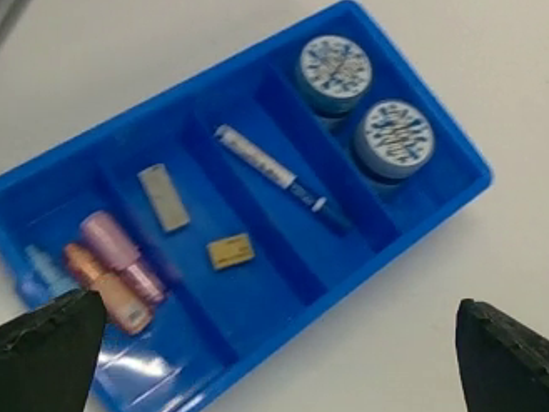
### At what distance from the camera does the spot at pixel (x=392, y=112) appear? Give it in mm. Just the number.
537

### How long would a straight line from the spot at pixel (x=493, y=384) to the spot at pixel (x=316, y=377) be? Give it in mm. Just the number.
414

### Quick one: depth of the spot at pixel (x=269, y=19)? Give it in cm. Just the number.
63.2

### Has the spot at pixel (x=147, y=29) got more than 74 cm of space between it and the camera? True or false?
false

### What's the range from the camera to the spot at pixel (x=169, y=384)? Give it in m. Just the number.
0.483

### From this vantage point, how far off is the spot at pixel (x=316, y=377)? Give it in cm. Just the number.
51.7

